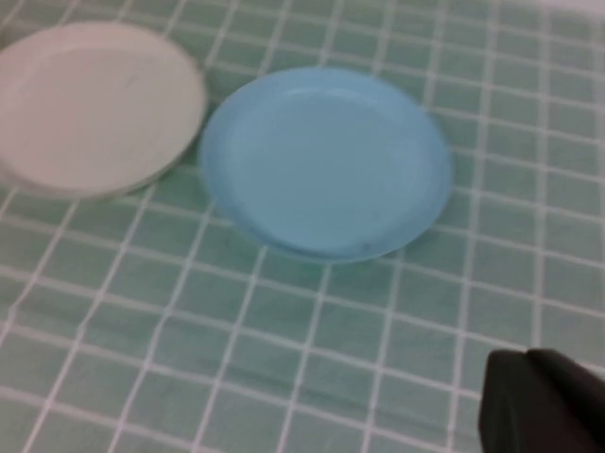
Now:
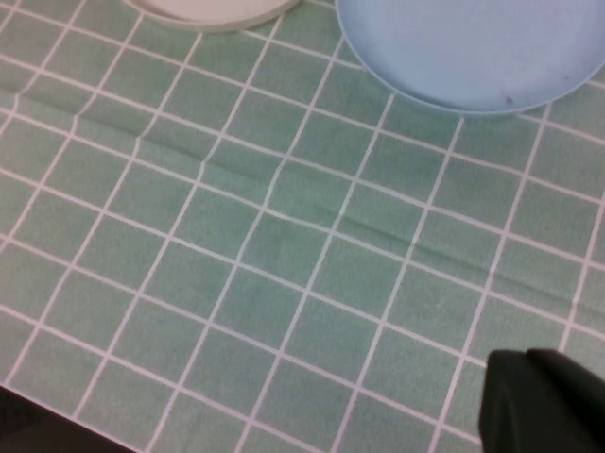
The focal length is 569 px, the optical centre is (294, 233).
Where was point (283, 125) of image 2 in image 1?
[162, 282]
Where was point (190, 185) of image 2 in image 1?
[68, 348]
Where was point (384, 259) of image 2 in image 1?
[270, 406]
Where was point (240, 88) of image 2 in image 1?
[117, 249]
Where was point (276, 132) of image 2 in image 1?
[156, 289]
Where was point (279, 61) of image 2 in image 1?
[156, 222]
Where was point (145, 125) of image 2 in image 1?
[19, 292]
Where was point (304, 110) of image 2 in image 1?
[182, 266]
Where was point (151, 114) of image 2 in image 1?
[26, 281]
